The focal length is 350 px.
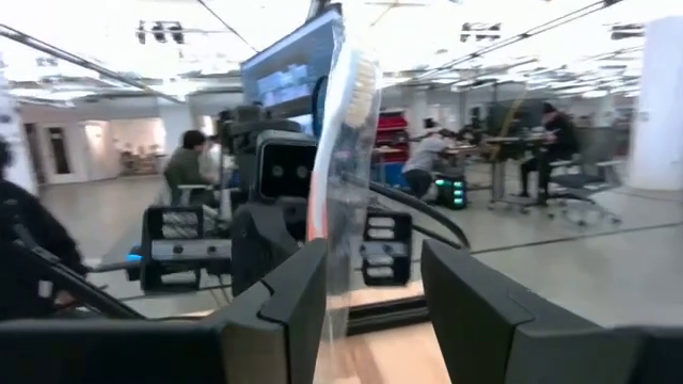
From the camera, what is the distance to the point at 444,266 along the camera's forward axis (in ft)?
0.277

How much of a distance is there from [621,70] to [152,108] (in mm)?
6663

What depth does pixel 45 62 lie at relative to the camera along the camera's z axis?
14.340 feet

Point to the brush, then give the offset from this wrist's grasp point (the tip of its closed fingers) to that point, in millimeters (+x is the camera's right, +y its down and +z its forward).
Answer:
(324, 147), offset (-17, -36, 24)

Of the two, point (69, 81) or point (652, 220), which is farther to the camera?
point (69, 81)

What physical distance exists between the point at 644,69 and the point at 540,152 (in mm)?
2099

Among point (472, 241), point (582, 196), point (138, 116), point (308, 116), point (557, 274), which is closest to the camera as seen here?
point (308, 116)

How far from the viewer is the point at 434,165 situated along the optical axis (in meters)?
5.270

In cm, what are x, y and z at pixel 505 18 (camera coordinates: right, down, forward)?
(231.2, -246.2, 484.8)

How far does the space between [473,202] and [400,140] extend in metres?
1.512

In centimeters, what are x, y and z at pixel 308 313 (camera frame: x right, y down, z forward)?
(-0.7, 2.7, 7.7)

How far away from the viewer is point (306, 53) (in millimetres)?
1019

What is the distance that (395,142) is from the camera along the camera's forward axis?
5.739 m

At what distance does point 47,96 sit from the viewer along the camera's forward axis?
449.1 centimetres

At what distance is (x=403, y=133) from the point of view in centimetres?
564.3

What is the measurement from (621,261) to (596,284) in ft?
1.890

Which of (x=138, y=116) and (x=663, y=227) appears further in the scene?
(x=138, y=116)

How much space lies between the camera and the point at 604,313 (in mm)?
2193
